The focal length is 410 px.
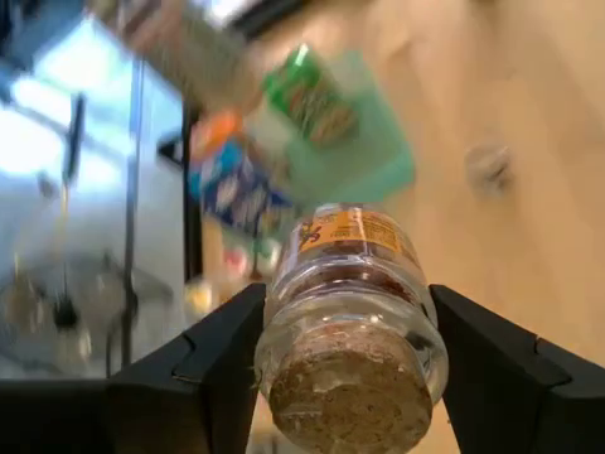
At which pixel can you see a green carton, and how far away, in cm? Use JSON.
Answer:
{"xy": [309, 107], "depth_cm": 50.3}

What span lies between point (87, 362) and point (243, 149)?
1.645 m

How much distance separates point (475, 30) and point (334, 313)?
0.537 m

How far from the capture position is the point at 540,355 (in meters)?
0.067

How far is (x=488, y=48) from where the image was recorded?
0.483 meters

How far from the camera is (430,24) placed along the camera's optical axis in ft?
1.769

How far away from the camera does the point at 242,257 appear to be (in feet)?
1.475

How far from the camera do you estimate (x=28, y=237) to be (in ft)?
8.834

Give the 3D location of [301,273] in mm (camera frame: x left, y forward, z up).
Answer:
(0, 92, -10)

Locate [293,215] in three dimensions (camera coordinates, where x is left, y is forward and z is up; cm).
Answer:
(1.2, 51.0, 1.5)

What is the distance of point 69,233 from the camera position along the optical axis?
245.9 cm

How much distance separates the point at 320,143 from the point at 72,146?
109.51 inches

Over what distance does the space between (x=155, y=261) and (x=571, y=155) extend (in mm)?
1861

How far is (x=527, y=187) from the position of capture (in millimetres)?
410

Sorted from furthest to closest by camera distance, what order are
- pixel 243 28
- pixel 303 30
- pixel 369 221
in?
pixel 243 28, pixel 303 30, pixel 369 221

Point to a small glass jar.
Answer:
(348, 273)

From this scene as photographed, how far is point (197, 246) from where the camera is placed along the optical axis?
62.4cm

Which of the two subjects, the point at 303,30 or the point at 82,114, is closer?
the point at 303,30

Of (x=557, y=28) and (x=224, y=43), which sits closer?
(x=557, y=28)
